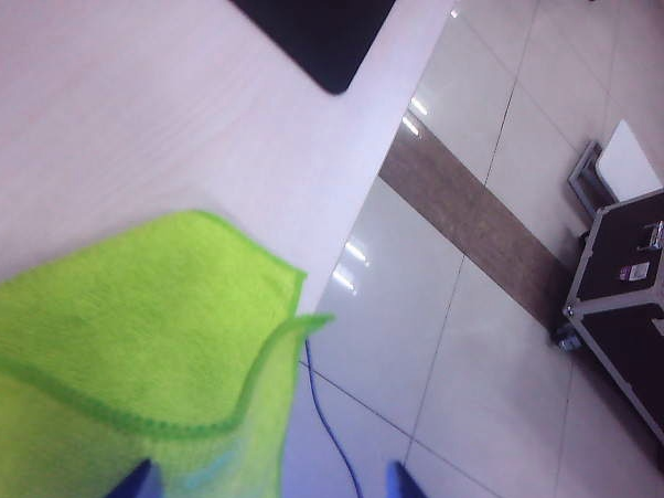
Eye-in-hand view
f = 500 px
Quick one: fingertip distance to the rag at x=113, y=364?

142 millimetres

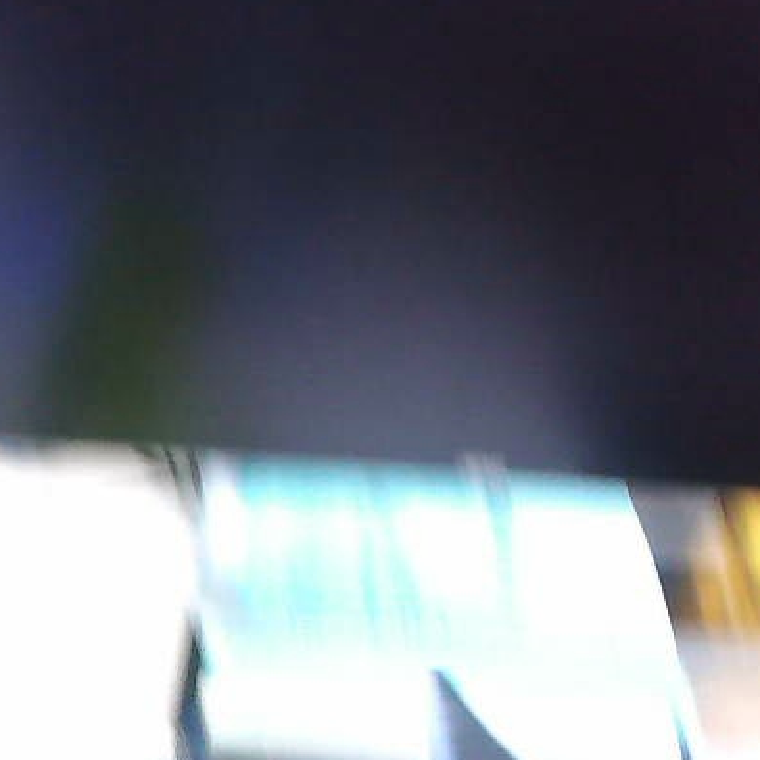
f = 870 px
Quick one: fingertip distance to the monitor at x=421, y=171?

262 millimetres

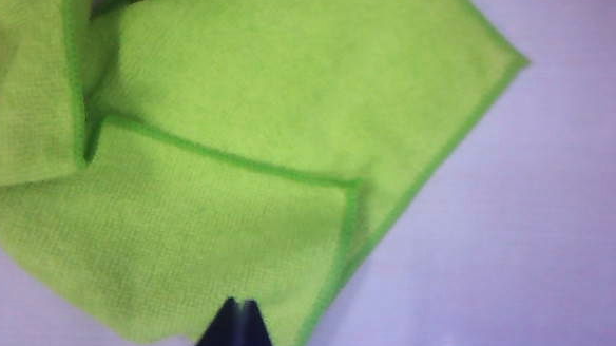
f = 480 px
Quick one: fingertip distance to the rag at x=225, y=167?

117 millimetres

